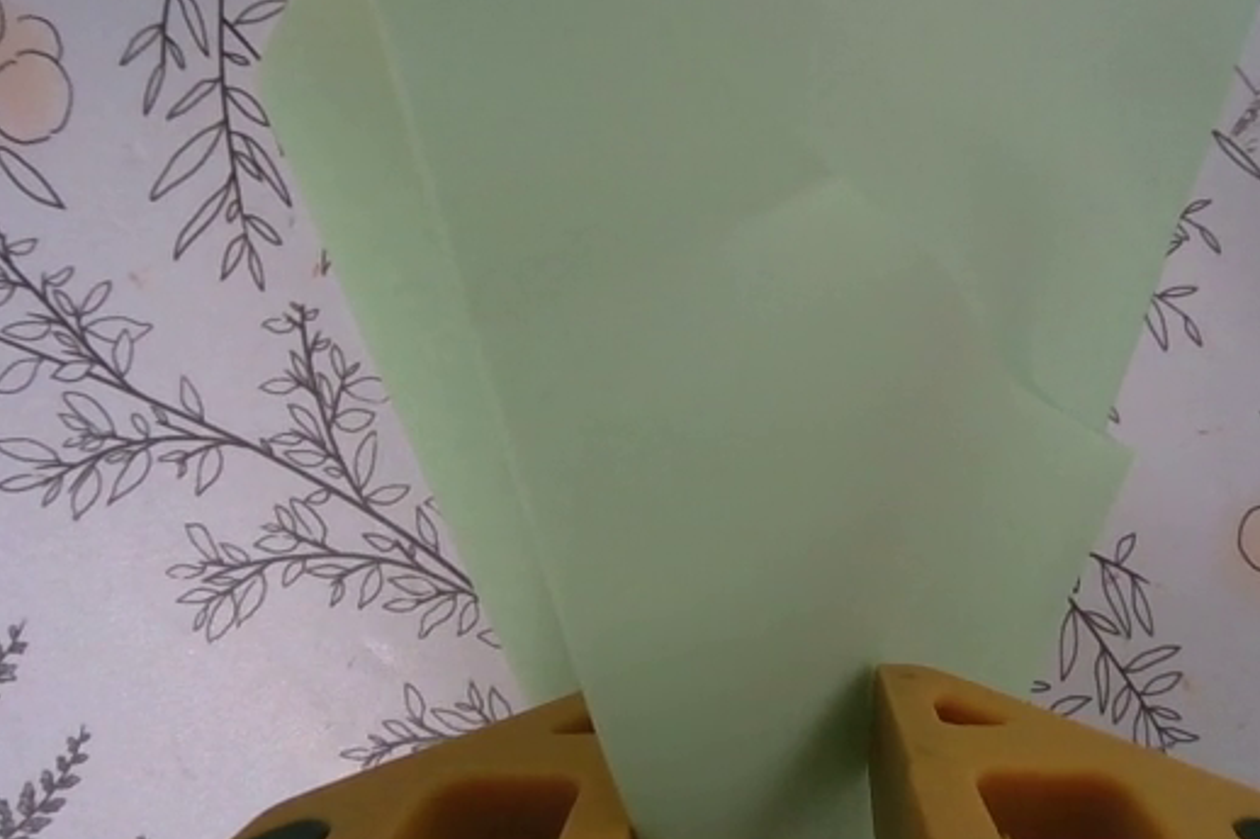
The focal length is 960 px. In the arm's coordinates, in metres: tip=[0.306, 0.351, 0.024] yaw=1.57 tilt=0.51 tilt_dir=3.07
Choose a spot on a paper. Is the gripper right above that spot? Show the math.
Paper: pixel (786, 96)
Where the gripper would land: (776, 717)
Offset right in the image ≈ 0.001 m
Offset up in the image ≈ 0.060 m
Image right, in the arm's axes = (cos(yaw), sin(yaw)) = (cos(1.57), sin(1.57)) = (0.001, 1.000)
Image up, in the arm's axes = (-sin(yaw), cos(yaw)) = (-1.000, 0.001)
Move = offset right × image right + offset up × image up = 0.001 × (0.001, 1.000) + 0.060 × (-1.000, 0.001) = (-0.060, 0.001) m
Goal = tip + move = (0.306, 0.351) + (-0.060, 0.001) = (0.246, 0.352) m
Distance to move = √((-0.060)² + 0.001²) = 0.060 m
Lined up (within 0.02 m)? 0.060 ≥ 0.02, so no
